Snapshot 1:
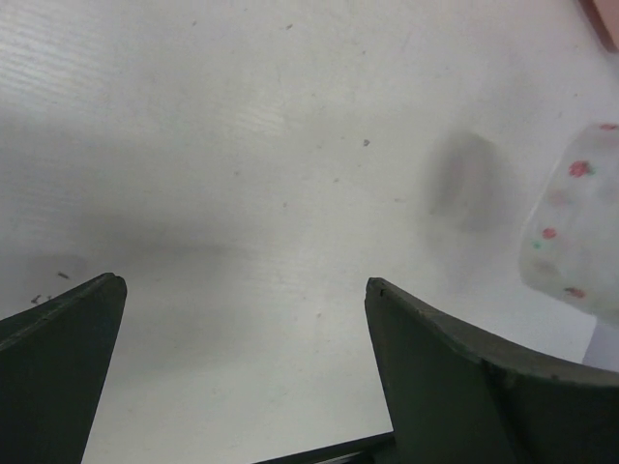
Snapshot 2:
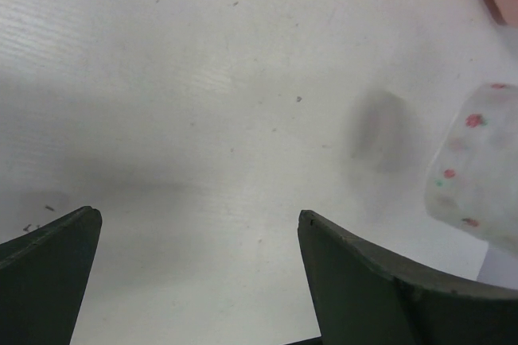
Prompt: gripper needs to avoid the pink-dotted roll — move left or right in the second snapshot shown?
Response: left

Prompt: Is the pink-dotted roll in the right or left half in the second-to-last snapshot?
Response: right

